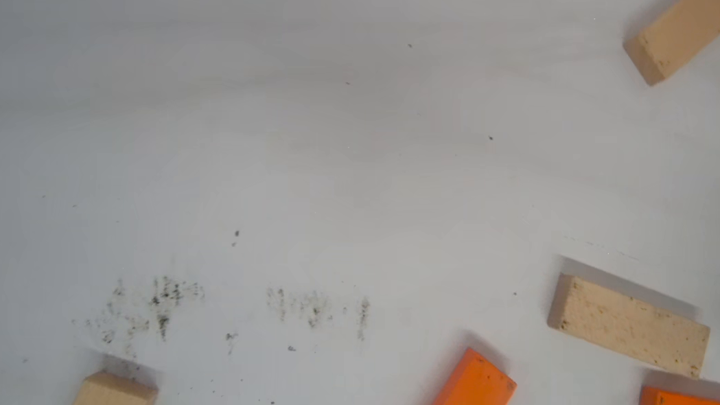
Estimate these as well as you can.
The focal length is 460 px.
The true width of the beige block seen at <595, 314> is 2.9 cm.
